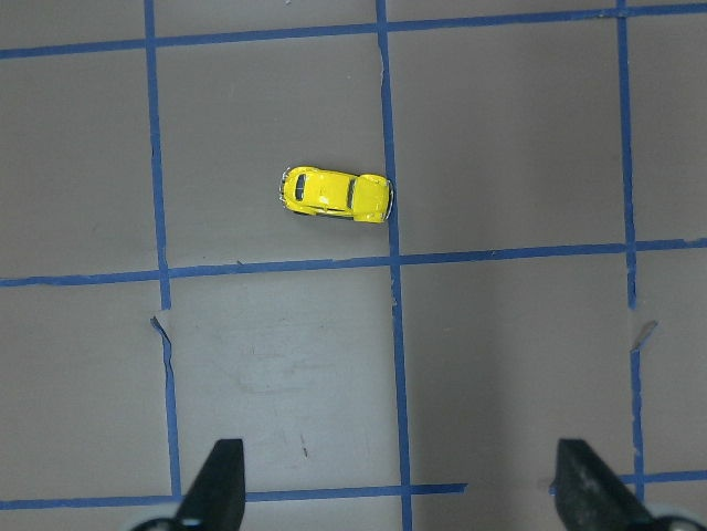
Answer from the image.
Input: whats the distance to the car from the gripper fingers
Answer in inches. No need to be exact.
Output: The car is 14 in away.
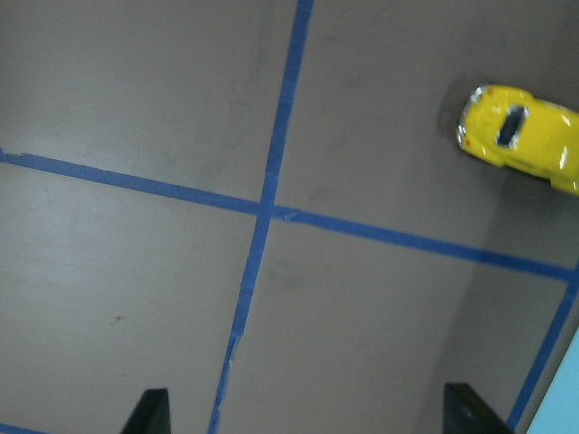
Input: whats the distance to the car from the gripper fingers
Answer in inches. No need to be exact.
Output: The car is 9 in away.
